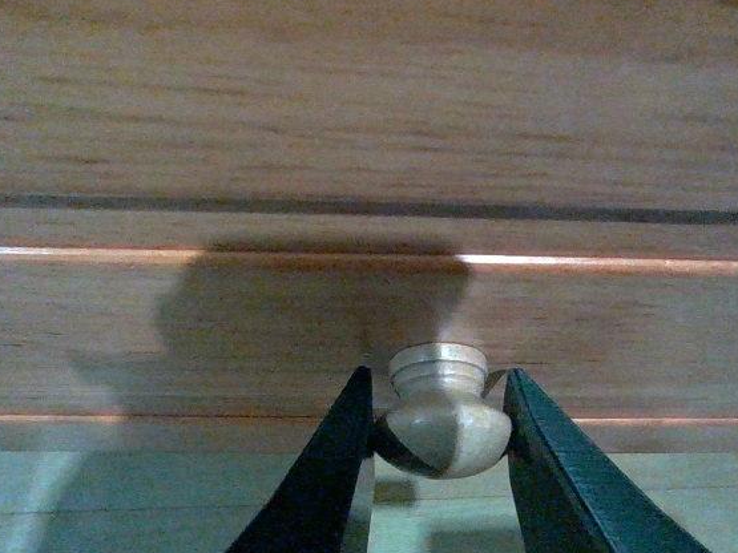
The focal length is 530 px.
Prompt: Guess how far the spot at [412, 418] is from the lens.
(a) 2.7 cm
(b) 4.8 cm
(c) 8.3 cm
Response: (c)

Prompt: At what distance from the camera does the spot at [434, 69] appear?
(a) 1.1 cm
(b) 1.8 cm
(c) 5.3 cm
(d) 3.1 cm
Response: (c)

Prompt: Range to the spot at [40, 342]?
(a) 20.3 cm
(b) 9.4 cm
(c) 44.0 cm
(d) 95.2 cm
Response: (b)

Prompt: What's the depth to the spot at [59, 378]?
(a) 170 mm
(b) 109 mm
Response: (b)

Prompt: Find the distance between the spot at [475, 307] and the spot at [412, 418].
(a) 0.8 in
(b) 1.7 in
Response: (a)

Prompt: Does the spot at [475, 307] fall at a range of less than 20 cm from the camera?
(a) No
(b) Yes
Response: (b)

